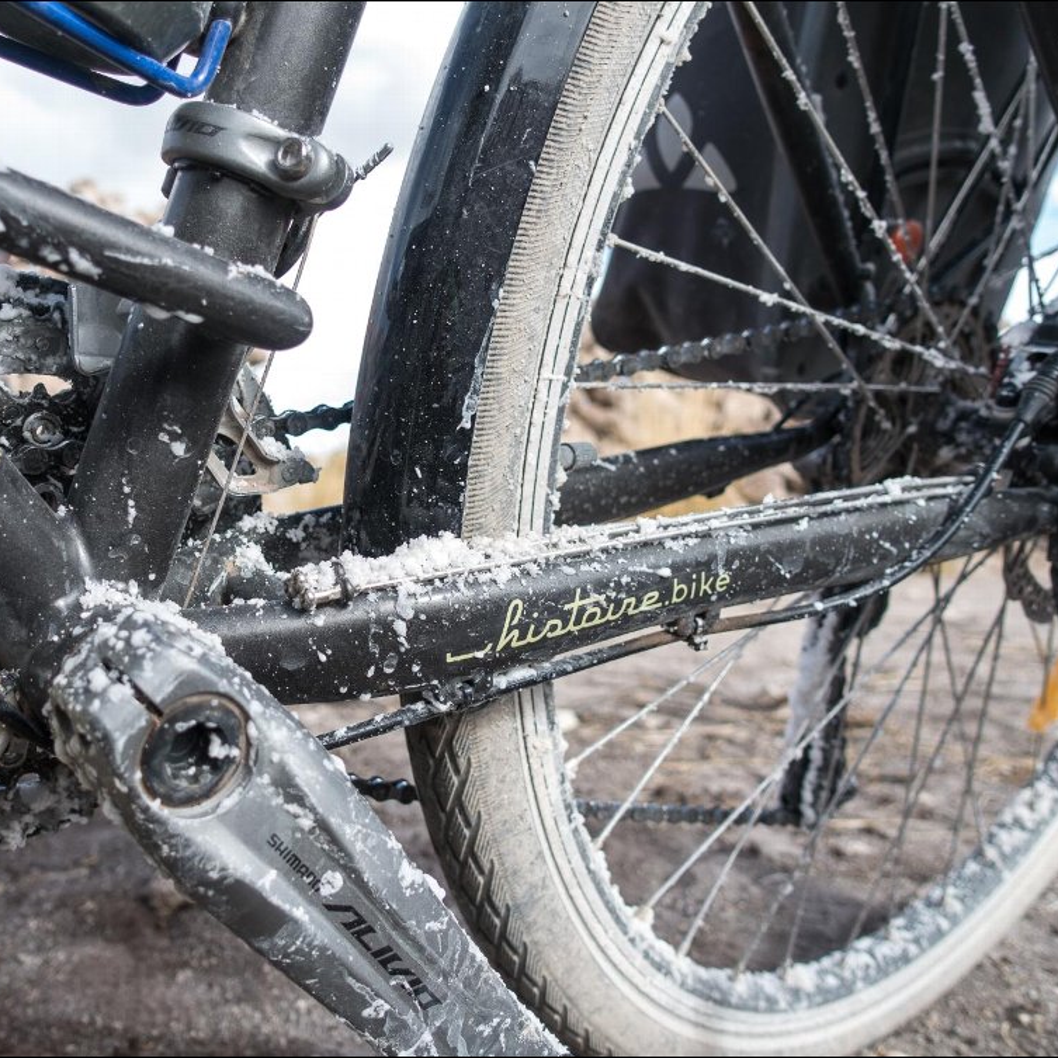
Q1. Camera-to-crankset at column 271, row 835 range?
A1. ~32.4 centimeters.

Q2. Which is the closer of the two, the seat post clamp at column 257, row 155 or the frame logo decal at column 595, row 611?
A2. The seat post clamp.

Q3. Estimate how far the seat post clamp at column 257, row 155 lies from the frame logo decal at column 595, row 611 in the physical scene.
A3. ~15.7 centimeters.

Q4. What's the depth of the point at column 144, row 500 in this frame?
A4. ~34.0 centimeters.

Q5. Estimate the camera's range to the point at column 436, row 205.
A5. ~37.6 centimeters.

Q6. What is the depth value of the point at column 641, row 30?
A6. ~36.8 centimeters.

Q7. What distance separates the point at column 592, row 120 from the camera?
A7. ~36.6 centimeters.

